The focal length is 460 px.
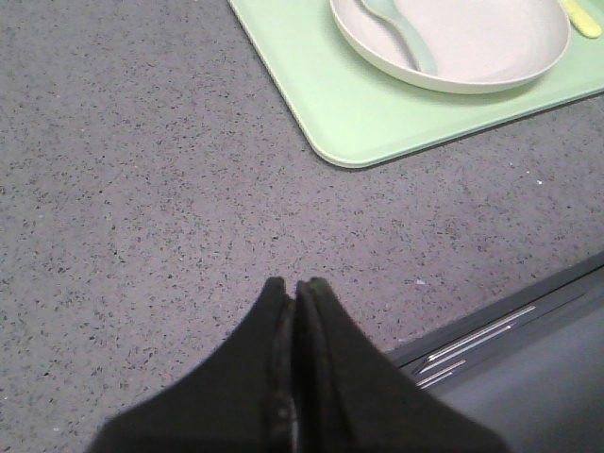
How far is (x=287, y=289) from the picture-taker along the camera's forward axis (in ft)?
0.974

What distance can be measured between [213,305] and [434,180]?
0.187 metres

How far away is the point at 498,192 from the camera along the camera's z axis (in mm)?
351

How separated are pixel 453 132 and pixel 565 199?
9.6cm

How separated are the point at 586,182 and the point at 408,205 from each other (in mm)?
145

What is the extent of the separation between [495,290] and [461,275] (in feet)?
0.075

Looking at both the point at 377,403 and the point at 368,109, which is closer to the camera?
the point at 377,403

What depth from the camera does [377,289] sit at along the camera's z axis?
0.300 metres

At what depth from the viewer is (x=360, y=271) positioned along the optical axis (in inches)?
12.08

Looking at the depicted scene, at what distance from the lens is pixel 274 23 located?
0.443 m

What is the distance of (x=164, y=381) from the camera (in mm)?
261

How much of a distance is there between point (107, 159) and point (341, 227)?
0.180 metres

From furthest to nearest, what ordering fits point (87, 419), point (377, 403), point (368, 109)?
point (368, 109) → point (87, 419) → point (377, 403)

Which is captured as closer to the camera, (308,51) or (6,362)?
(6,362)

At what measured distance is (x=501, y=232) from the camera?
331 mm

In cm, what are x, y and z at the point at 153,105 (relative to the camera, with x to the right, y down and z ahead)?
(-12.1, -8.1, 37.8)

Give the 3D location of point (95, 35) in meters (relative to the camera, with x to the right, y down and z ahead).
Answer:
(-0.186, -0.153, 0.420)

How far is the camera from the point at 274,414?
6.4 centimetres

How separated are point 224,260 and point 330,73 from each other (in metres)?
0.200

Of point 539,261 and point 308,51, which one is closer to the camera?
point 539,261

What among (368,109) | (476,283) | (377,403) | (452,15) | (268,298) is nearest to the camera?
(377,403)

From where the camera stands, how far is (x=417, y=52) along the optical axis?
1.319 ft

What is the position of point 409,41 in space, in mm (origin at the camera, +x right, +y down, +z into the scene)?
(93, -143, 406)
